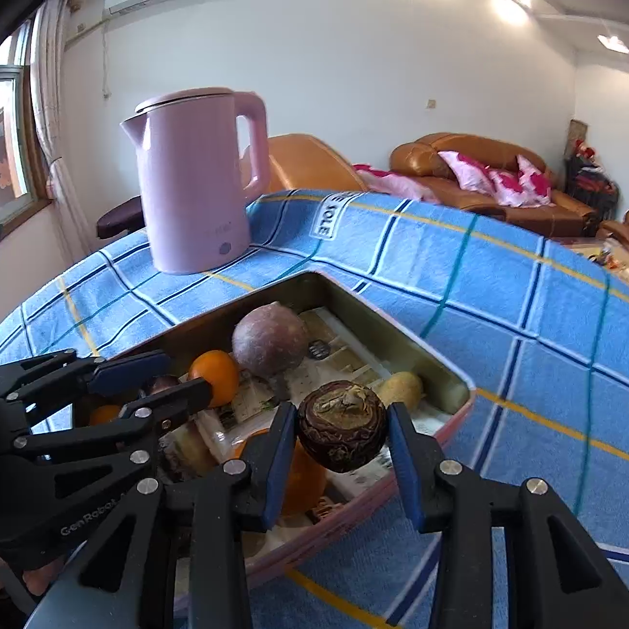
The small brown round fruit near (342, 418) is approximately 1.4 inches in width.
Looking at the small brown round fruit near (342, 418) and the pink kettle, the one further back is the pink kettle.
